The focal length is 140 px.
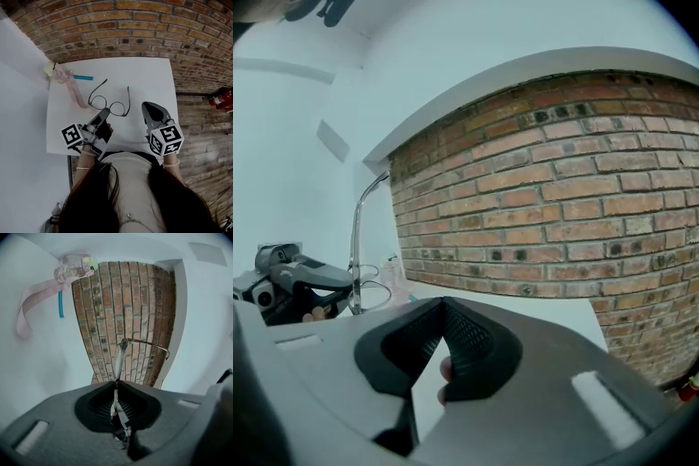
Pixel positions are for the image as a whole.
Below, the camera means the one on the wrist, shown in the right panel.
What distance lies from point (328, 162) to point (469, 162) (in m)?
0.661

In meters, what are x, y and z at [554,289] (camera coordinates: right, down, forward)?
(0.290, 0.181, 0.397)

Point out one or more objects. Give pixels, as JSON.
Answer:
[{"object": "glasses", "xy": [357, 260]}]

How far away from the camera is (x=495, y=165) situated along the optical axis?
42.5 centimetres

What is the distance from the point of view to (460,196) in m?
0.495

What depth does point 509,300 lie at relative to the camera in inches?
17.16

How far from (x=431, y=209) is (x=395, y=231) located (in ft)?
0.959

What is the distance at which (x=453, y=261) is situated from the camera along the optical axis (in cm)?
54.5

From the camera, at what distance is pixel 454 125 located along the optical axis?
456mm

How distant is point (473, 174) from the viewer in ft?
1.519

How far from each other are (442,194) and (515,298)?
46.6 centimetres

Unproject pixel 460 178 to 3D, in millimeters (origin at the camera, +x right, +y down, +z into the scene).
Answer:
(-19, -203, 485)

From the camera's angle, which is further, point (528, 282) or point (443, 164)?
point (443, 164)

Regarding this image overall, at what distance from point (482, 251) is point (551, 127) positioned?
465mm

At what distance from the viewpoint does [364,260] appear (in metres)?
0.548

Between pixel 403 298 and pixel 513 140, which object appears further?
pixel 403 298

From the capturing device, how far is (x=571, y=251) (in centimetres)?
36.8

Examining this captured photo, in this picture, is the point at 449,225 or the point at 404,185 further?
the point at 404,185
